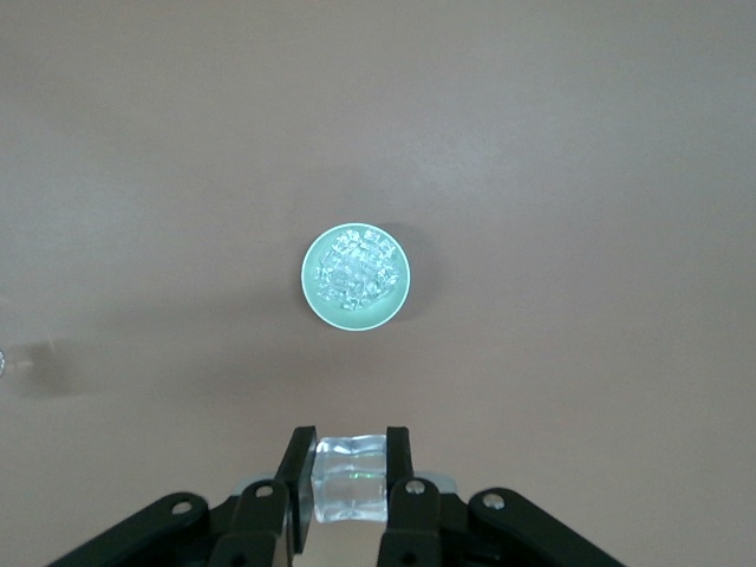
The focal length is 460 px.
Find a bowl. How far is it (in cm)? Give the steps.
Position in the image: (357, 277)
Opposite edges: (301, 277), (410, 277)
Span in the image = 410 - 301 = 109 px
Actual span: about 13.7 cm
Depth = focal length * actual span / span in the image = 460 * 13.7 / 109 = 57.8 cm
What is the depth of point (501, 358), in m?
0.628
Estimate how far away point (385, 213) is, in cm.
60.1
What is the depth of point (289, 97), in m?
0.581
